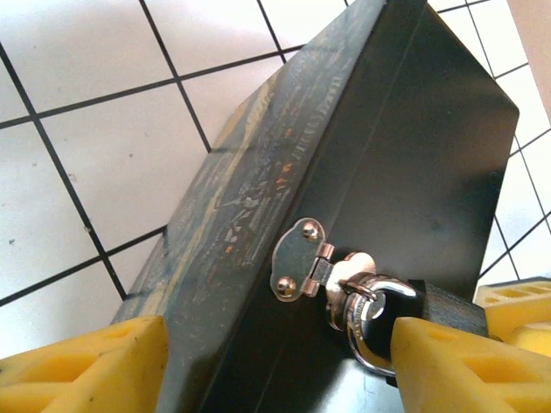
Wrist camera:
(1) Tell me the distance from the viewpoint to the surface at (219,202).
A: 292 millimetres
B: 150 millimetres
Solution: B
(2) Identify whichever of the surface at (442,42) and the surface at (525,10) lies farther from the camera.
A: the surface at (442,42)
B: the surface at (525,10)
Solution: B
(3) Could you figure out which of the surface at (265,117) and the surface at (412,80) is farther away?
A: the surface at (265,117)
B: the surface at (412,80)
Solution: A
(4) what depth is the surface at (202,382) at
A: 81 millimetres
B: 123 millimetres
Solution: A
(5) Guess how far the surface at (197,59) is from the lens.
A: 173 millimetres
B: 274 millimetres
C: 433 millimetres
D: 687 millimetres
Solution: B
(6) In the actual world, the surface at (265,117) is how far from the surface at (219,202)?
A: 78 millimetres
B: 50 millimetres
Solution: B
